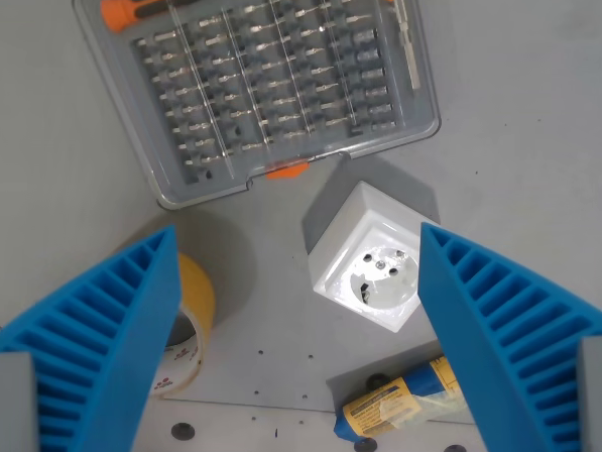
**Question:** Please report how much more distance separates the camera from the spot at pixel (207,379) than from the grey table located at (535,130).
**Answer:** 0.075 m

**Question:** Estimate the camera's range to the white socket.
**Answer:** 0.369 m

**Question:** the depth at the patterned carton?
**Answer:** I'd need a view that shows the patterned carton, and this one doesn't.

